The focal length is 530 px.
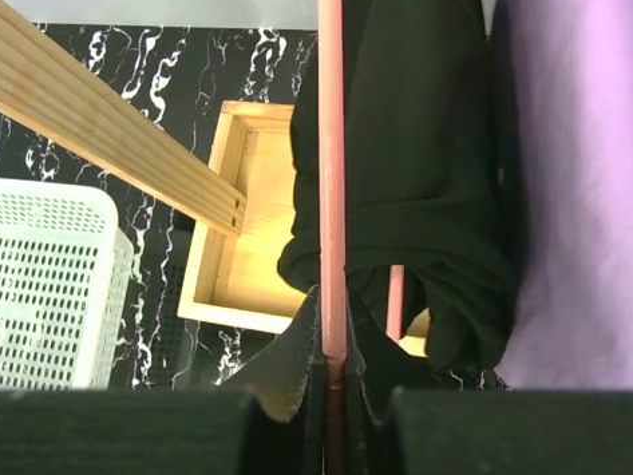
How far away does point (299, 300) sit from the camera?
56.0 cm

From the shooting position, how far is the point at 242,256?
583 millimetres

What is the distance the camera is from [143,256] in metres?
0.618

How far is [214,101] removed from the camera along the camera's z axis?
64.1 cm

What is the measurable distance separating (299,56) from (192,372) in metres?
0.385

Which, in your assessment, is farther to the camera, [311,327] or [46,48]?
[46,48]

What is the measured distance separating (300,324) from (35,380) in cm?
61.1

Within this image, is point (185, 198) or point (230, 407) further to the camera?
point (185, 198)

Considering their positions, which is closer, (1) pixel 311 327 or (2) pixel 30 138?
(1) pixel 311 327

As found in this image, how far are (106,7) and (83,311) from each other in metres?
0.376

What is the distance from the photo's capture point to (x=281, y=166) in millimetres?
594

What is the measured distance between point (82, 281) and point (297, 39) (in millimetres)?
385

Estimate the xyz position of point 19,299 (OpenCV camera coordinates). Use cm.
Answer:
(-35.4, 7.3, 63.7)

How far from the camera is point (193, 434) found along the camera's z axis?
3.3cm

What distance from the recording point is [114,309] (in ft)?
1.881

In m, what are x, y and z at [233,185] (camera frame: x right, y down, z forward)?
(-0.093, -0.059, 0.594)

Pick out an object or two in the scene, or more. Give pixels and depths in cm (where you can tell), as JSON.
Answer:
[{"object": "purple trousers", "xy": [602, 169]}, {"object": "hanger", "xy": [331, 102]}, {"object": "black trousers", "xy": [415, 142]}, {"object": "basket", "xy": [0, 289], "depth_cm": 64.5}]

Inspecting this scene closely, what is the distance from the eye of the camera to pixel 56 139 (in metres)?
0.316
